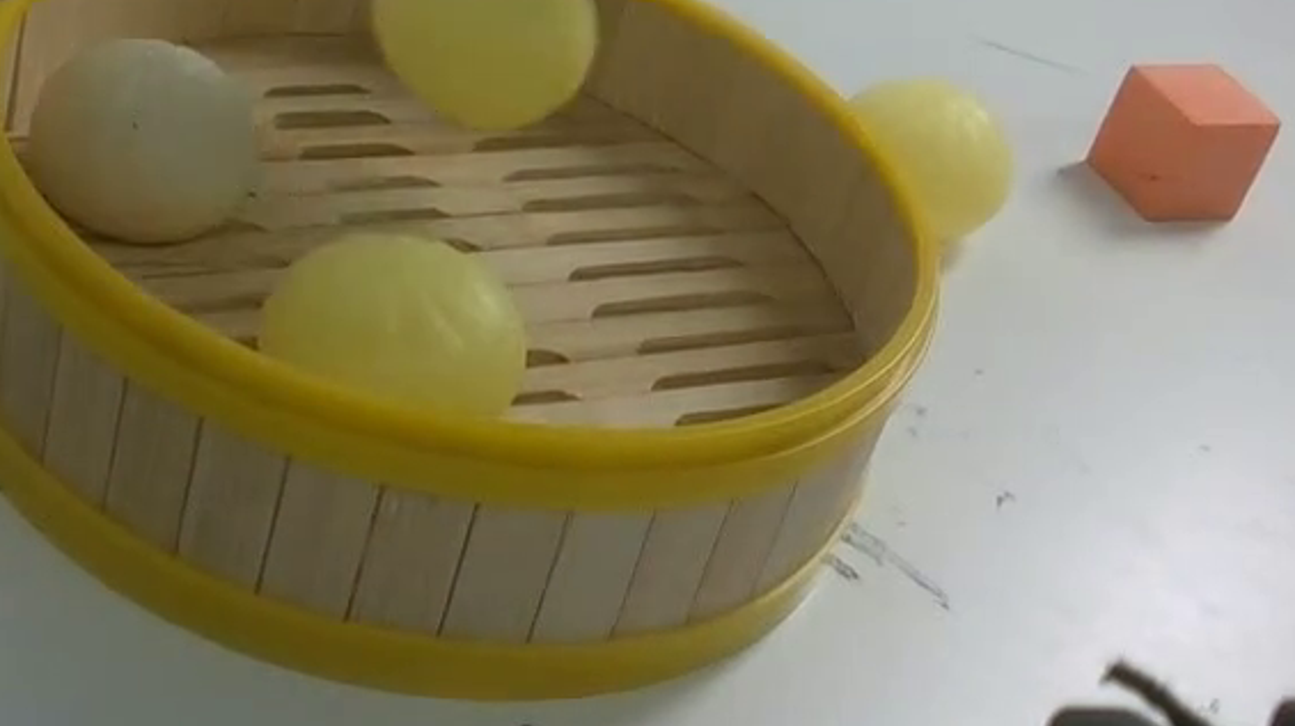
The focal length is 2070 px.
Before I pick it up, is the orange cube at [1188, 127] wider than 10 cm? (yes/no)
No.
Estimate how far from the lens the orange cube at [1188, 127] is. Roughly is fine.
The camera is 61 cm from the orange cube at [1188, 127].
